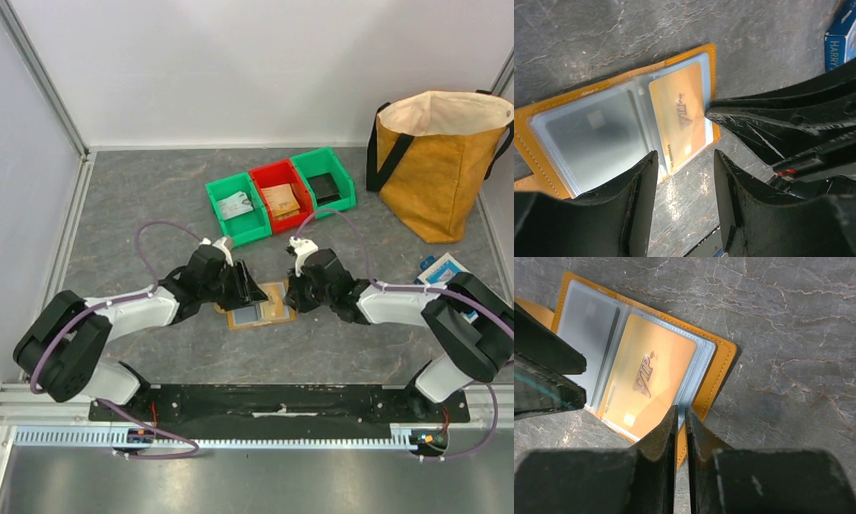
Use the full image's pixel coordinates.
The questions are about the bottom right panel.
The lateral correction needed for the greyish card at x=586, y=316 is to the left.
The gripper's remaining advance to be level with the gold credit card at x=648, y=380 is 2.4 cm.
